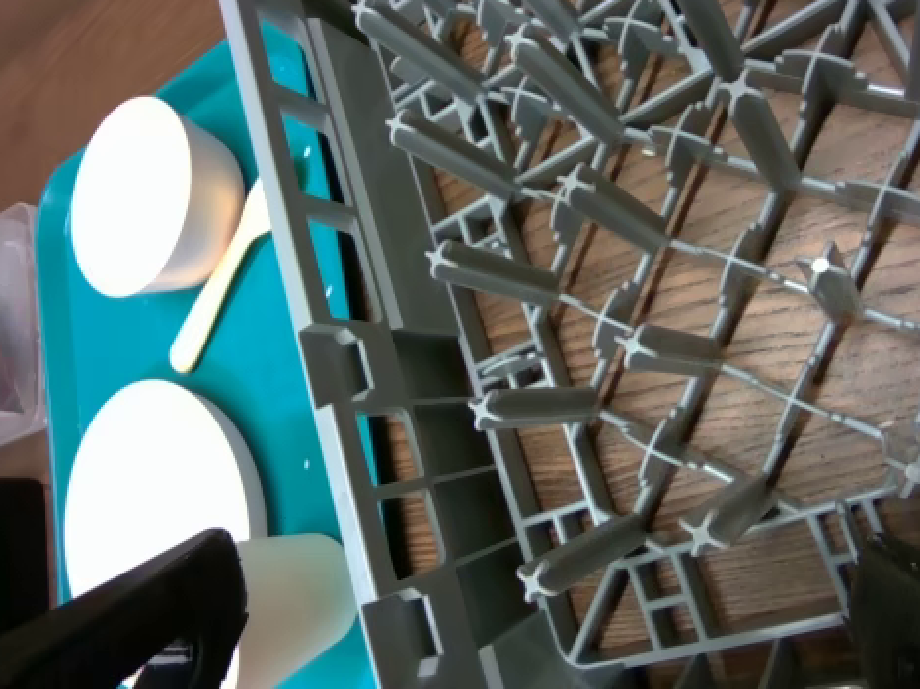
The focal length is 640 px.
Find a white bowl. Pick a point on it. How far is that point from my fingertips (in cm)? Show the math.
Where the fingertips would meet: at (543, 565), depth ≈ 9.5 cm
White bowl: at (158, 192), depth ≈ 36.4 cm
Forward = object depth - fingertip depth = 36.4 - 9.5 = 26.9 cm
Right of the fingertips ≈ -22.1 cm
Down from the fingertips ≈ -11.4 cm
Straight-line distance = √(forward² + right² + down²) = √(26.9² + (-22.1)² + (-11.4)²) = 36.6 cm
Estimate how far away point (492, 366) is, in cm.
28.2
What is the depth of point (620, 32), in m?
0.26
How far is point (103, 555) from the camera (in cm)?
42.3
